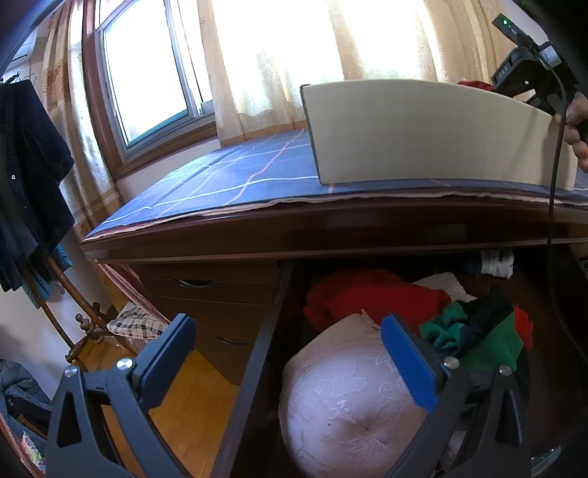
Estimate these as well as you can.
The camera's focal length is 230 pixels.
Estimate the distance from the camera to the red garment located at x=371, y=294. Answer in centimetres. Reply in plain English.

The red garment located at x=371, y=294 appears at a camera distance of 18.3 cm.

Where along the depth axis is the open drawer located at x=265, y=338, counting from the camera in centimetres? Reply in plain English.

In this image, the depth of the open drawer located at x=265, y=338 is roughly 15.6 cm.

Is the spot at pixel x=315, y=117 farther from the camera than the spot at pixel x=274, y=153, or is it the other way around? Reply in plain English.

Of the spot at pixel x=315, y=117 and the spot at pixel x=274, y=153, the camera is farther from the spot at pixel x=274, y=153.

